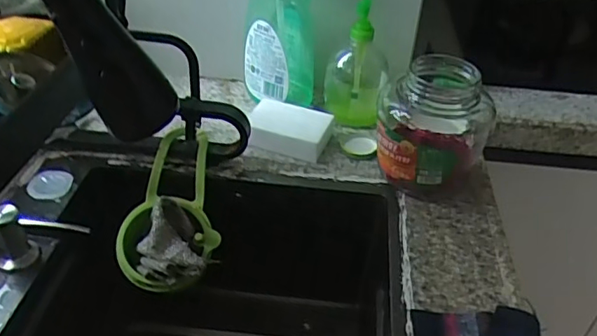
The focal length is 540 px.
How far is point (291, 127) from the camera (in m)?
0.684
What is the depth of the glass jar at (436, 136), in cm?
62.8
